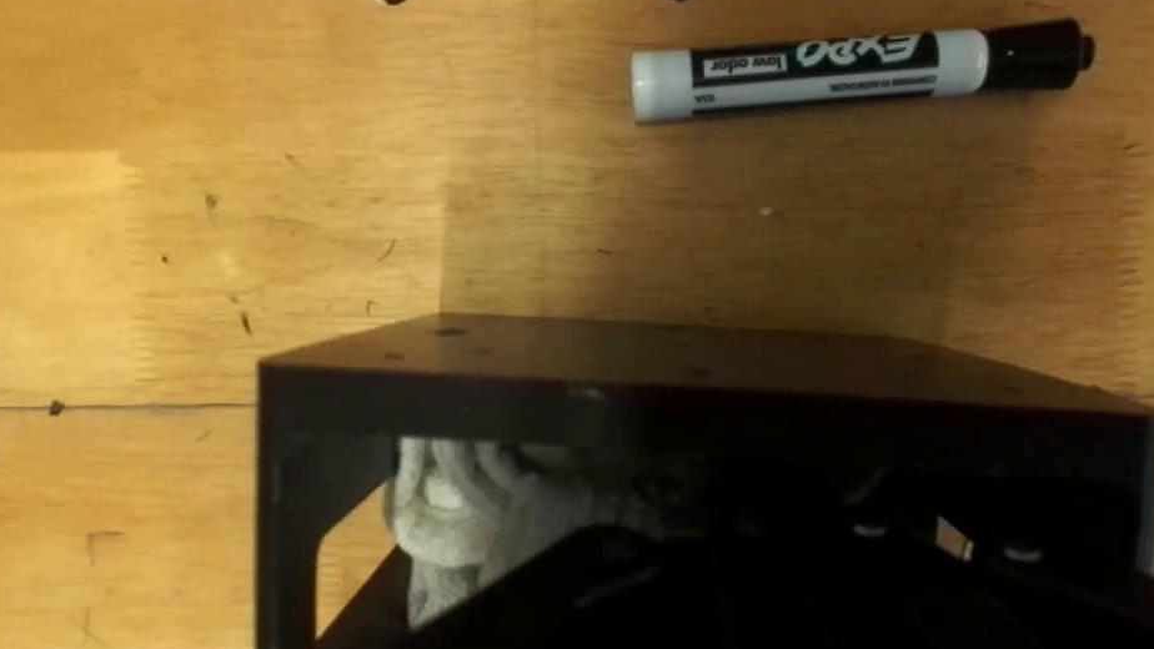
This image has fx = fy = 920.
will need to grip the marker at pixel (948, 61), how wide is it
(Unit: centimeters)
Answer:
About 1.5 cm.
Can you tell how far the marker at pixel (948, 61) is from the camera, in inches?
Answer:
About 9.2 in.
